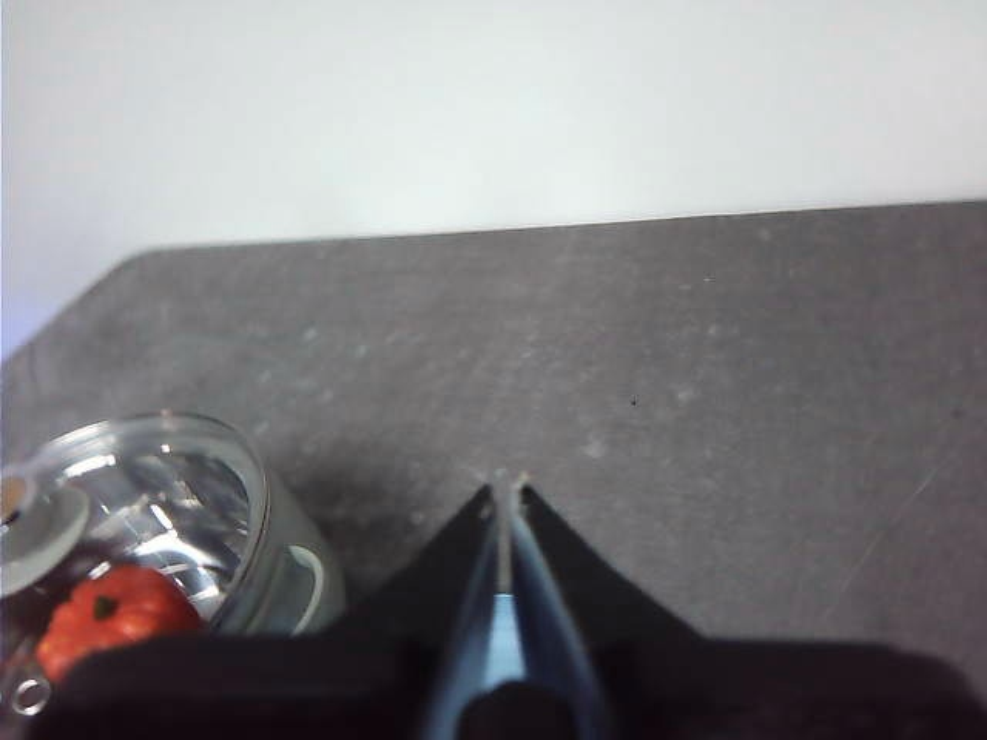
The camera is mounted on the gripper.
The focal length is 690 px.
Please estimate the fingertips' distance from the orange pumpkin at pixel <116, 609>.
34.8 cm.

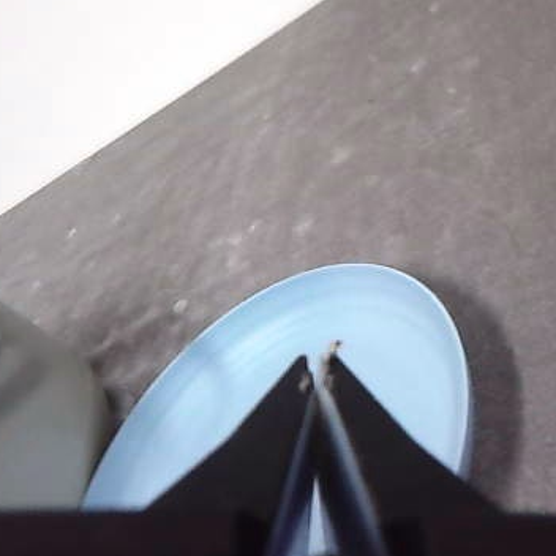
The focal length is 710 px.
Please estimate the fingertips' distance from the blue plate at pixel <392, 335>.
18.5 cm.

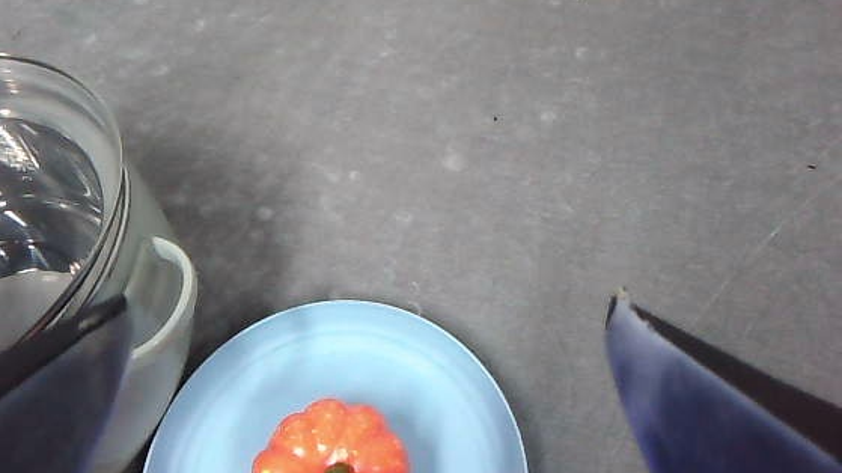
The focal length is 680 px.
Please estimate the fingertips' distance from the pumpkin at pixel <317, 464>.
21.8 cm.

